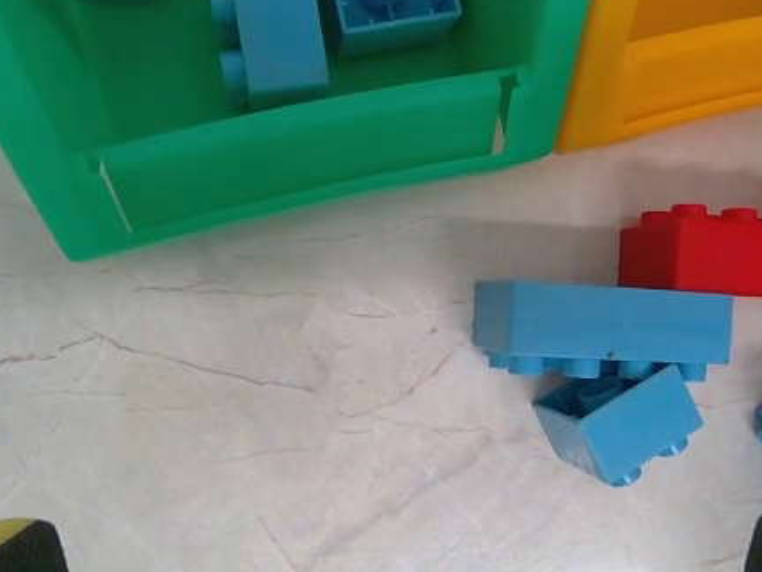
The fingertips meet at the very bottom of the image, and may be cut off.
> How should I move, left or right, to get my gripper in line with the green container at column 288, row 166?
left
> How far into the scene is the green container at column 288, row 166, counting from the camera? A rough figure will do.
16 cm
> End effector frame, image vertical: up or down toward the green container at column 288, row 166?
up
